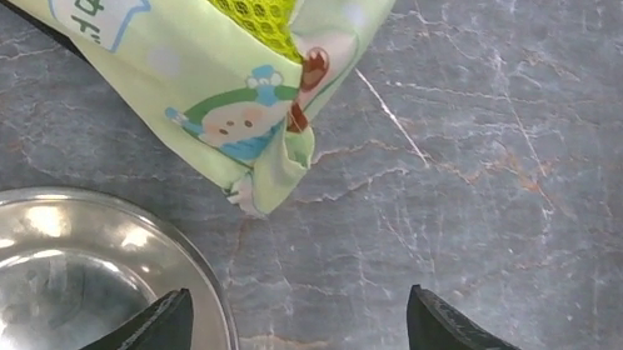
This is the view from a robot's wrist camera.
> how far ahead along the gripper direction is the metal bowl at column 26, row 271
52 mm
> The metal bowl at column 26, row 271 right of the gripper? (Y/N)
N
